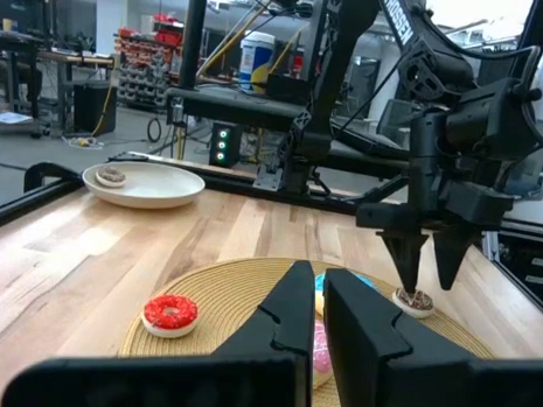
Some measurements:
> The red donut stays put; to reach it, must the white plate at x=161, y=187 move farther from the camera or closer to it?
closer
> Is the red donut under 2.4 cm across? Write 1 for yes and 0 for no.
0
